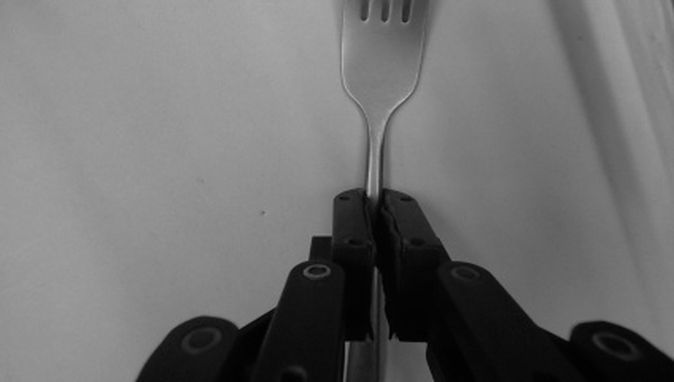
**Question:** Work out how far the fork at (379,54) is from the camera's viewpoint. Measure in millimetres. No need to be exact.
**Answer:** 99 millimeters

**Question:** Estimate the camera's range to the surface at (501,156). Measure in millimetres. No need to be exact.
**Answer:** 103 millimeters

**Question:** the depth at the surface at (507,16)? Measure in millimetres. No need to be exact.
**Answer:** 98 millimeters

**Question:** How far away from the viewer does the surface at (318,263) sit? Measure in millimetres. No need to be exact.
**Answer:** 69 millimeters

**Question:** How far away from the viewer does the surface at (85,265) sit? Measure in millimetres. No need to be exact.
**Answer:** 111 millimeters

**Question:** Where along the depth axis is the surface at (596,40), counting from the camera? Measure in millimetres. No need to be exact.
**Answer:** 98 millimeters

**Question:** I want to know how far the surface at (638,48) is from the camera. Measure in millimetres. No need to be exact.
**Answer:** 98 millimeters

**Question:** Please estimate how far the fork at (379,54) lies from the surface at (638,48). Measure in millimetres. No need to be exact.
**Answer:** 74 millimeters

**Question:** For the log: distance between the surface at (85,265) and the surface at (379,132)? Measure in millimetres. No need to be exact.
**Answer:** 103 millimeters

